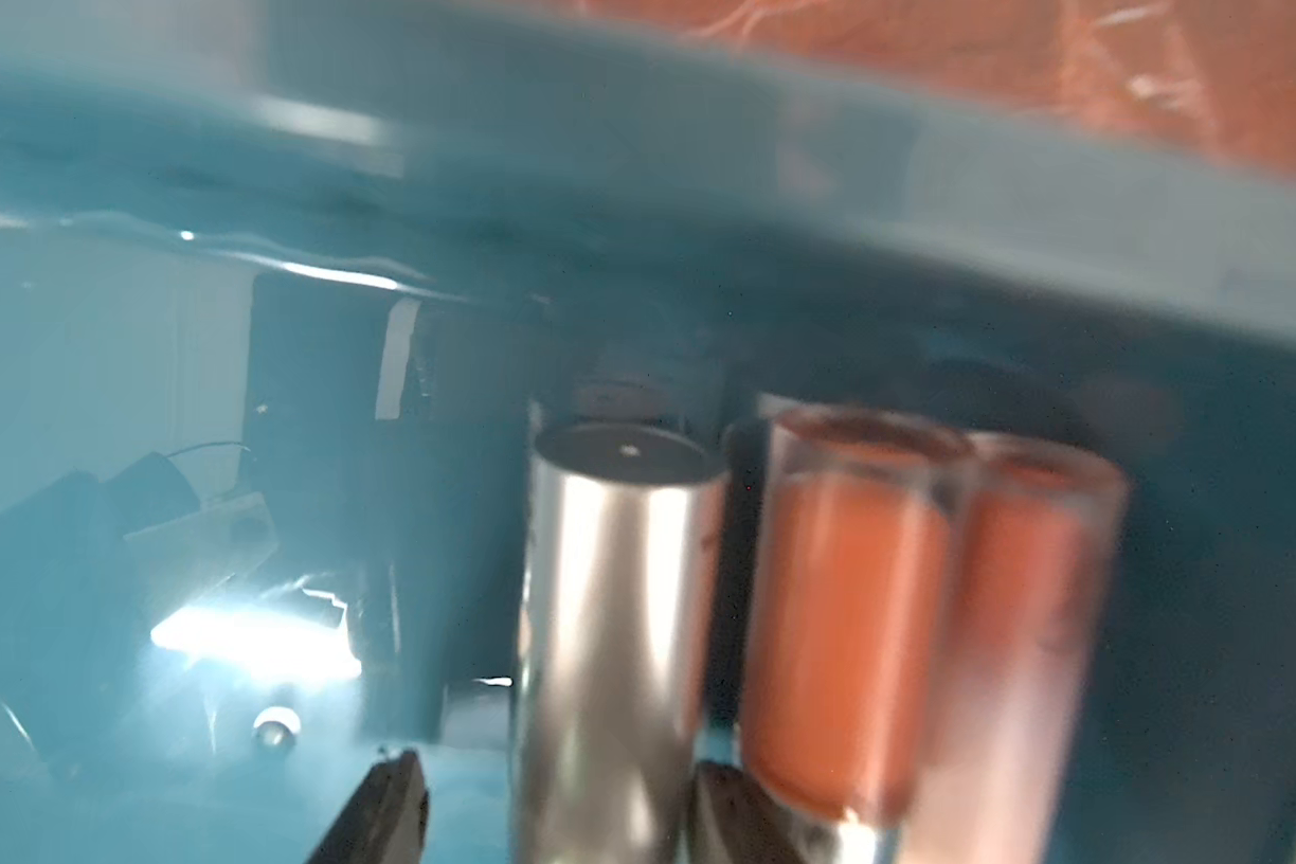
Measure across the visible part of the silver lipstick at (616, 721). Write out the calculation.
Real size: about 2.2 cm
Edge pixels: (514, 715), (699, 727)
Apparent size = sqrt((699 - 514)^2 + (727 - 715)^2) = 185 px
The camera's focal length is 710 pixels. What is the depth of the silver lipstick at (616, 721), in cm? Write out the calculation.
Distance from the camera = focal length * real size / apparent size = 710 * 2.2 / 185 = 8.4 cm
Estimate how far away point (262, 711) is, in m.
0.10
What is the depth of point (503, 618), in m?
0.10
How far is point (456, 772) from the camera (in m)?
0.11
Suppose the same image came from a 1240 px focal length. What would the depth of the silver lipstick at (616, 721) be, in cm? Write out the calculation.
Distance from the camera = focal length * real size / apparent size = 1240 * 2.2 / 185 = 14.7 cm
